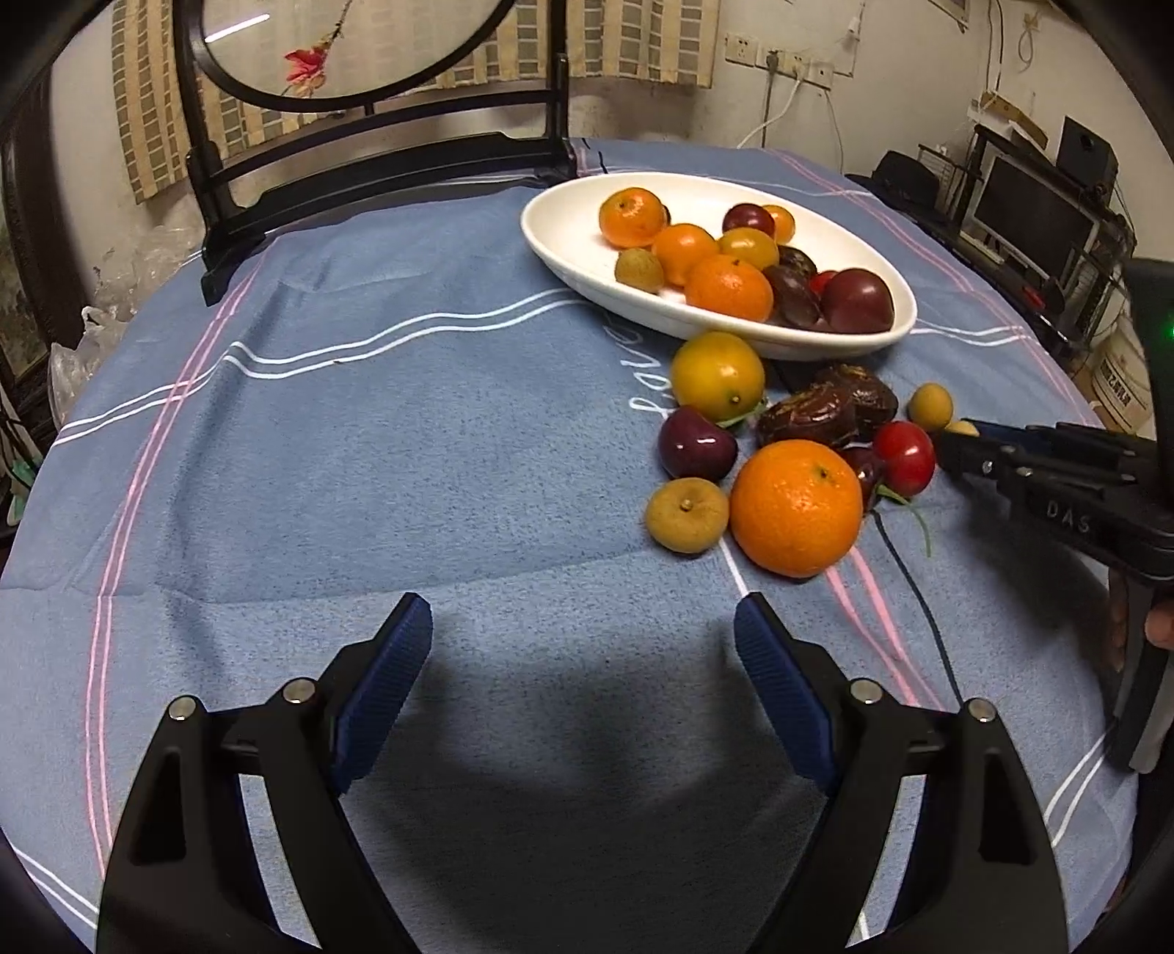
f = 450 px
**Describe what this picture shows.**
An open gripper with blue pads faces a blue cloth where assorted fruit lies in and in front of a white oval dish, with a second gripper at the right and a room with a monitor behind.

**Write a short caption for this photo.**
Two grippers by a pile of colorful fruit and a white dish on a blue cloth.

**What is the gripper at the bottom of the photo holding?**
Nothing, its jaws are open and empty

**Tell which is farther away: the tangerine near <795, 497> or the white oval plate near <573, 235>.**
the white oval plate

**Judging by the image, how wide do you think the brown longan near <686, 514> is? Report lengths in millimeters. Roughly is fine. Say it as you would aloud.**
twenty-seven millimetres

